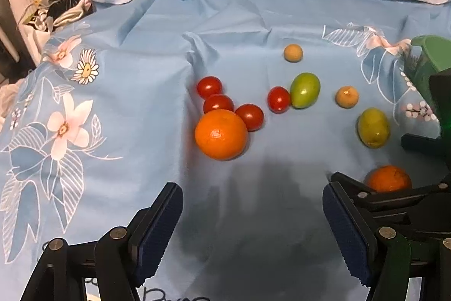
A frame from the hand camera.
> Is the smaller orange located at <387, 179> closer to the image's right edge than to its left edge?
yes
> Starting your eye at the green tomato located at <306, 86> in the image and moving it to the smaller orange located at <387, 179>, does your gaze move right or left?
right
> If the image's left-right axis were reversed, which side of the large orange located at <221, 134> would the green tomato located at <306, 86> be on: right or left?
left
